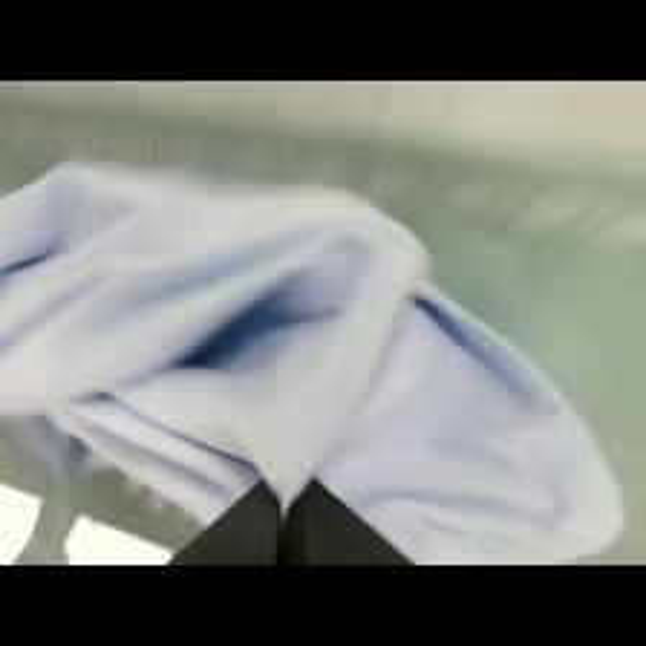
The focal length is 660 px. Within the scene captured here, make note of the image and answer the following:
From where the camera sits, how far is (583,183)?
247mm

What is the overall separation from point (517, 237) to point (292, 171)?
0.101 m

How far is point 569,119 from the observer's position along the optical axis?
242 mm

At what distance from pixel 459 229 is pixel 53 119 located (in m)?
0.216

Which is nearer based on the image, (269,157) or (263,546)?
(263,546)

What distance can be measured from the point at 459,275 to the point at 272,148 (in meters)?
0.100

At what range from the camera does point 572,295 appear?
26.0 cm

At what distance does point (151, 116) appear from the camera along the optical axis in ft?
1.042

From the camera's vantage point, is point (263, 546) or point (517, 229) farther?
point (517, 229)

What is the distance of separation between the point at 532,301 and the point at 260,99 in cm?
14.4

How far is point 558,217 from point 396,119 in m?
0.075

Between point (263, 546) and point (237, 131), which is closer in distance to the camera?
point (263, 546)

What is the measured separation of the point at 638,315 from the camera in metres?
0.252

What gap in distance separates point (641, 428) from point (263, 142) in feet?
0.642

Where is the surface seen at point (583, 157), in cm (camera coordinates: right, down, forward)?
(11.2, -7.4, 24.4)

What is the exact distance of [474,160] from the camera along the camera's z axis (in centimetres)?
26.1

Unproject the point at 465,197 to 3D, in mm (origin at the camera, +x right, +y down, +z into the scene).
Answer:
(75, -65, 267)

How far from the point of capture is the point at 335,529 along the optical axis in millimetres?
149

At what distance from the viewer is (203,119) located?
306 millimetres

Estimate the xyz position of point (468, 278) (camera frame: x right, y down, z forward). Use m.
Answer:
(0.078, -0.034, 0.274)

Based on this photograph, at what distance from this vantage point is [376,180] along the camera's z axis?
0.281 m
